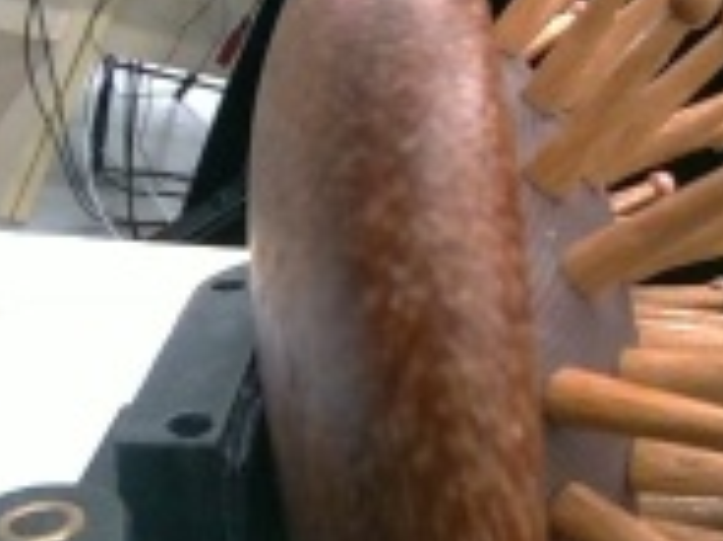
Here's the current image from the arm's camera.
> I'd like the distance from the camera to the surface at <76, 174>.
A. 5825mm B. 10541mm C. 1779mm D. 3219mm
C. 1779mm
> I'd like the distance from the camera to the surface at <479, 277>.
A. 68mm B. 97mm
A. 68mm
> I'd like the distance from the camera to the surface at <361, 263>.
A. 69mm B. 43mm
A. 69mm
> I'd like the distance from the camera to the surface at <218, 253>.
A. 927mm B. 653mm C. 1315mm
B. 653mm
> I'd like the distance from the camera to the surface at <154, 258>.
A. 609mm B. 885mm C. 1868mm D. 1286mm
A. 609mm
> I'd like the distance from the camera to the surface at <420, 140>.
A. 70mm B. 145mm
A. 70mm
